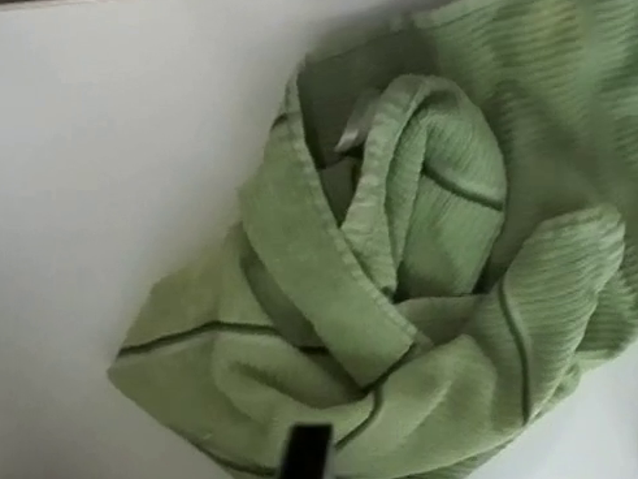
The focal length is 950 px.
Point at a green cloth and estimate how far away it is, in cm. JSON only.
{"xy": [409, 270], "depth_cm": 46.6}
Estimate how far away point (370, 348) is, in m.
0.45
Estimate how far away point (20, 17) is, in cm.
41.8
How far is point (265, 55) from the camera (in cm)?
43.9
